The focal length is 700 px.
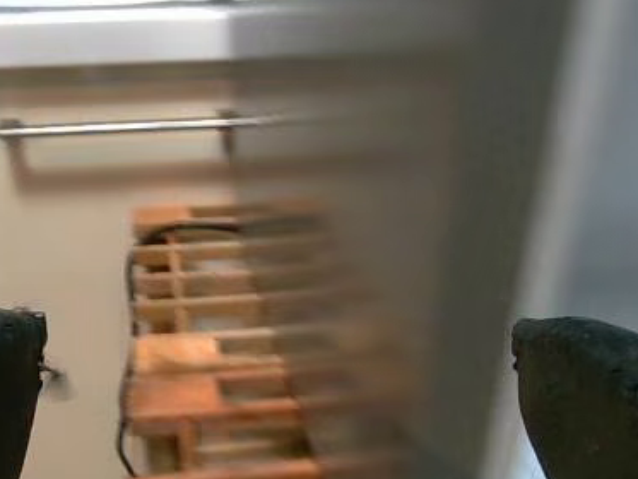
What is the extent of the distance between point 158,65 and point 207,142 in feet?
0.253

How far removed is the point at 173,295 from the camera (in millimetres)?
493

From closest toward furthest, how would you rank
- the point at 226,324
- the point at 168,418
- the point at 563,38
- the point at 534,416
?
the point at 534,416 < the point at 563,38 < the point at 168,418 < the point at 226,324

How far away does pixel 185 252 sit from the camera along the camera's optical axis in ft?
1.805

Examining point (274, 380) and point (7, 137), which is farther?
point (7, 137)

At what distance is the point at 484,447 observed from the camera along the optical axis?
19.5cm

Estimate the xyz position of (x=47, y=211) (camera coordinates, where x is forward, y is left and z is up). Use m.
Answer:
(0.580, 0.237, 0.025)

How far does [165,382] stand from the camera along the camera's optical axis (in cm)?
37.5

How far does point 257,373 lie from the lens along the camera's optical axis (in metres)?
0.386

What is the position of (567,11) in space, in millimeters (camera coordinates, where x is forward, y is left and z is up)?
(144, -48, 45)

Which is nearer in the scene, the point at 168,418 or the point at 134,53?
the point at 168,418

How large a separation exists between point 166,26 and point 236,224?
0.167 metres

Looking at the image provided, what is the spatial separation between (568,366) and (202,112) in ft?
1.703

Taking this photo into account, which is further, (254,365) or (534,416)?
(254,365)

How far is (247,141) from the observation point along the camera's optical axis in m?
0.509

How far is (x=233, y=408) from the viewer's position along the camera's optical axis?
36.3cm

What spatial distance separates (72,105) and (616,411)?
0.540 meters

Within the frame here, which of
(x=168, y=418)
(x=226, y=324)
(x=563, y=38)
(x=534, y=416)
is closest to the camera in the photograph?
(x=534, y=416)

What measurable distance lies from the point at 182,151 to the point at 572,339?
0.526 m

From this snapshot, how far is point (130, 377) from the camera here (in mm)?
376

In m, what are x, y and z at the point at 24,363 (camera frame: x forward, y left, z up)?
(0.088, 0.039, -0.017)

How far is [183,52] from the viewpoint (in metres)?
0.545

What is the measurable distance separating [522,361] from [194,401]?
28.3 centimetres
